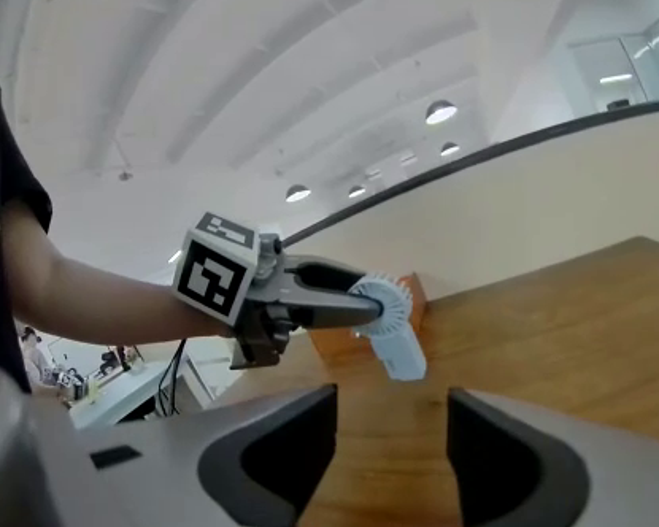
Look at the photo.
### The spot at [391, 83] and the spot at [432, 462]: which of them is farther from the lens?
spot at [391, 83]

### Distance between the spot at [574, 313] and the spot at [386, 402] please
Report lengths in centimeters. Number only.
28.6

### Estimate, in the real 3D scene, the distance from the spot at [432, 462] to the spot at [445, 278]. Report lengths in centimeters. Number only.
39.5

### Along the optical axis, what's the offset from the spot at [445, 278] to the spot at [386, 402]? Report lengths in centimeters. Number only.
-21.2

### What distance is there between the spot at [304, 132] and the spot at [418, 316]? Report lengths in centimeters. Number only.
487.0

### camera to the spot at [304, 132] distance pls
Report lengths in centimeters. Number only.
446.3

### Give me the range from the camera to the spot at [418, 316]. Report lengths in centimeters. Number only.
44.3

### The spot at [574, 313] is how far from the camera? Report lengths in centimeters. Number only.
21.4

